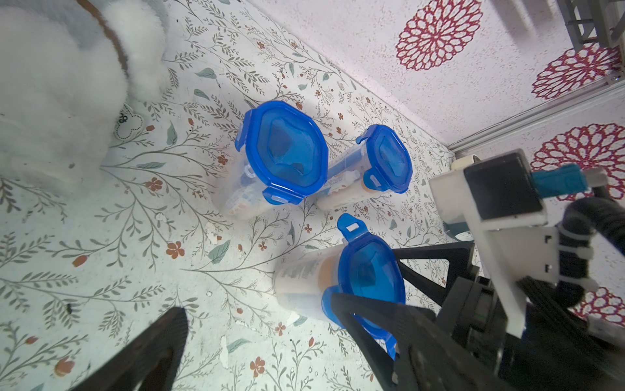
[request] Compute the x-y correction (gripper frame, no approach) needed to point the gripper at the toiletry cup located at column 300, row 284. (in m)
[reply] 0.004 metres to the right and 0.105 metres down.
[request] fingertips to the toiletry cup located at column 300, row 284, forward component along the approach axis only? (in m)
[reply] About 0.111 metres.
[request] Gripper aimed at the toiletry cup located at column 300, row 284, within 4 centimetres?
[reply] No.
